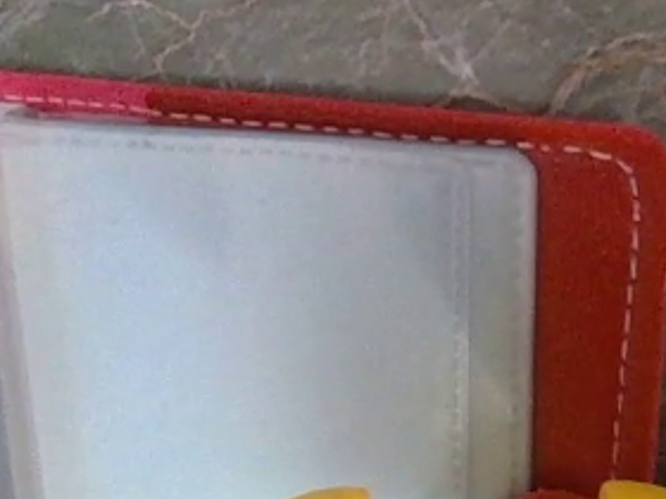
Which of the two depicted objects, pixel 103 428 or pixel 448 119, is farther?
pixel 103 428

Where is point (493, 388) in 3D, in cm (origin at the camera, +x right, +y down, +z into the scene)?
(1.8, 1.6, 10.4)

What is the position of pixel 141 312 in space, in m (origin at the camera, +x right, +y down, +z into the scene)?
(-0.022, 0.007, 0.116)

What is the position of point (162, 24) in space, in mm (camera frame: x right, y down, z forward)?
(-19, -25, 107)

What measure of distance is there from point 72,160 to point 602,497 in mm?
70

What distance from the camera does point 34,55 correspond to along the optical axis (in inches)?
4.56

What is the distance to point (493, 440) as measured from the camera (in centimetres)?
10.6

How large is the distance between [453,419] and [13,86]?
0.065m

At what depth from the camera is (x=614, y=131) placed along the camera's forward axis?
89mm

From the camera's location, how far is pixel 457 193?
9.9 cm

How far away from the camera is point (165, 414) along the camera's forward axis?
119mm

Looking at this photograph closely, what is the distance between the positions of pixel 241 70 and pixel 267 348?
0.032m

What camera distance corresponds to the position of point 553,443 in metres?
0.103

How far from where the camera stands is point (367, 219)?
104mm

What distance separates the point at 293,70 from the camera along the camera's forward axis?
0.337ft

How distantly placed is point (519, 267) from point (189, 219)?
3.8cm

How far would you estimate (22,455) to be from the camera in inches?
5.10

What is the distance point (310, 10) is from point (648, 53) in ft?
0.118

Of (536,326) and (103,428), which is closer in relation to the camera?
(536,326)

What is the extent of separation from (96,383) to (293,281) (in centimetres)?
3.0

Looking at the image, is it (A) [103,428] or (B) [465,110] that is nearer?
(B) [465,110]
